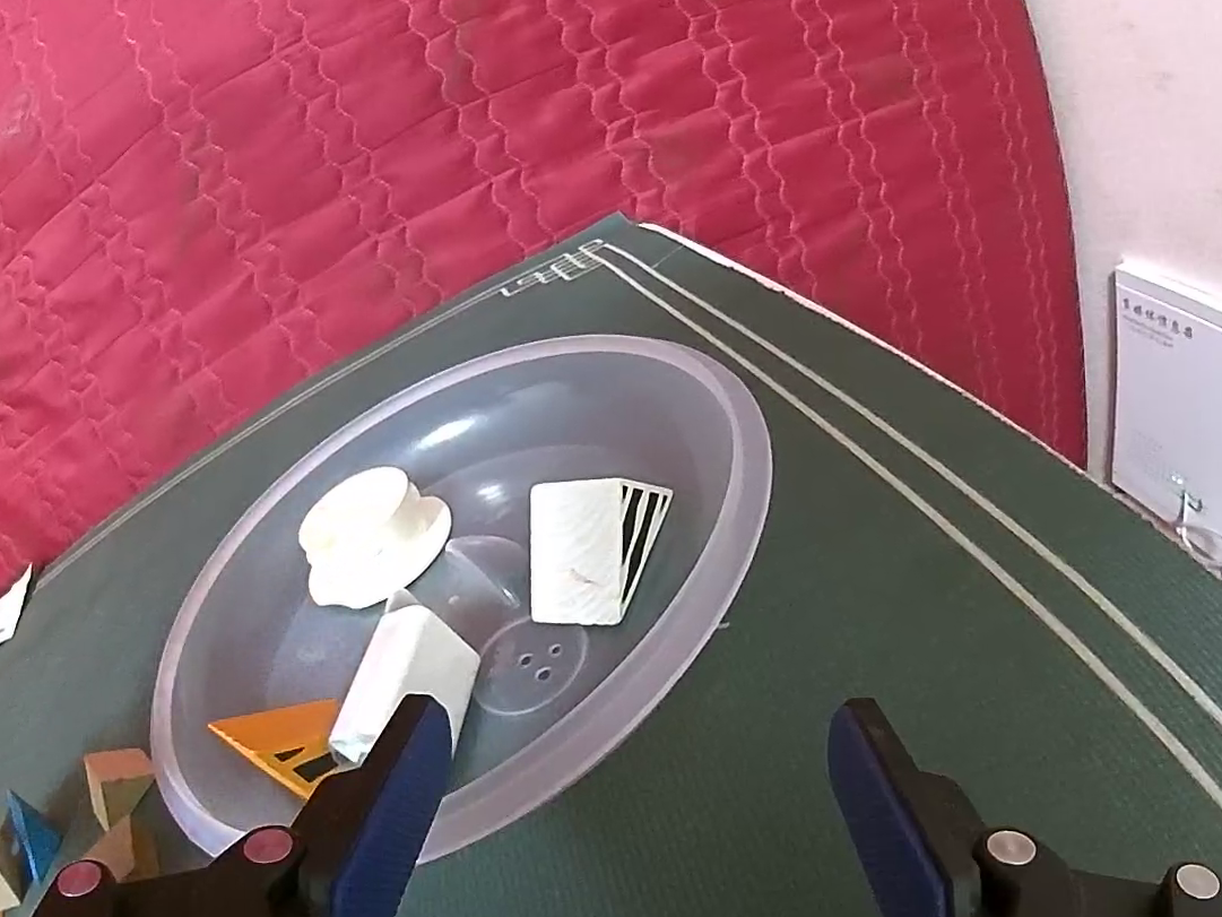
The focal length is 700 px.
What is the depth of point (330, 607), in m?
0.25
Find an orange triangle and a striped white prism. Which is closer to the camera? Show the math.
Orange triangle: pixel (277, 738), depth: about 16.2 cm
Striped white prism: pixel (592, 567), depth: about 20.2 cm
Compare the depths: 16.2 < 20.2
Closer to the camera: orange triangle
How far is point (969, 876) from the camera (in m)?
0.07
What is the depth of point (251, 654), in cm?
23.7
